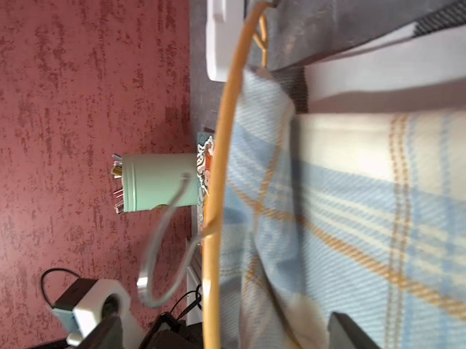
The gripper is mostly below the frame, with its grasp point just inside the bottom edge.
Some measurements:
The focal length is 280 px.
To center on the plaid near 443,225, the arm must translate right.
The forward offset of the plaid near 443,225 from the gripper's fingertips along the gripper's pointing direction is 4 centimeters.
